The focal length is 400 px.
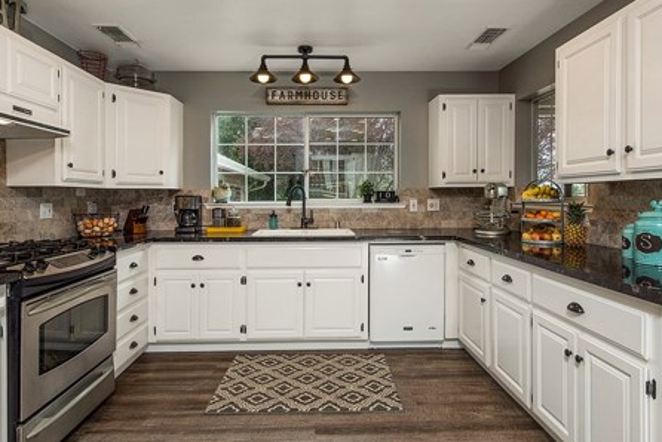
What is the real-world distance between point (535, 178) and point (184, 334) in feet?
10.4

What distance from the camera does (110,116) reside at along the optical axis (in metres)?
3.04

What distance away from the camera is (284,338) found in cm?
320

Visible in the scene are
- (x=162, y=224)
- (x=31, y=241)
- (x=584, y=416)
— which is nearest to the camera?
(x=584, y=416)

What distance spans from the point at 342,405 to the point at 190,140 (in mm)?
2661

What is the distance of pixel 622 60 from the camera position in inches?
74.5

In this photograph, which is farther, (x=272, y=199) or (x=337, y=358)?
(x=272, y=199)

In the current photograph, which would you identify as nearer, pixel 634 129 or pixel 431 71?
pixel 634 129

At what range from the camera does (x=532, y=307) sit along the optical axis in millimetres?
2177

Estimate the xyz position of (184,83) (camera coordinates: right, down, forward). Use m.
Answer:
(-1.39, -1.31, 3.70)

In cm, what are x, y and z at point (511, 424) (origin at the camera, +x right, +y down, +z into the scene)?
(96, 108, 226)

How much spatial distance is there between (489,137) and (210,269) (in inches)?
103

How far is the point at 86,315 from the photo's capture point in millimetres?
2198

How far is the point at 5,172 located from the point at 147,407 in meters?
1.74

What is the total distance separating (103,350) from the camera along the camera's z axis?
7.72 feet

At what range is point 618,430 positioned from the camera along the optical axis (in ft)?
5.23

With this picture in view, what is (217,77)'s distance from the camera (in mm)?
3701

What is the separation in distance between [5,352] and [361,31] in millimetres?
2740

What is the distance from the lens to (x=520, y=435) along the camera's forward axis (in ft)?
7.12

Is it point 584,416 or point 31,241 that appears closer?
point 584,416

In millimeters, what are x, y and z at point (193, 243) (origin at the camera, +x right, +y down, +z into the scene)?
(-1073, 170, 3100)

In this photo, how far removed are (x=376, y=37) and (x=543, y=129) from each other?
5.32 feet

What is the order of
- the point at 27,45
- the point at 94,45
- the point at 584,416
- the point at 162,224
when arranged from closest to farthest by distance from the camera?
1. the point at 584,416
2. the point at 27,45
3. the point at 94,45
4. the point at 162,224
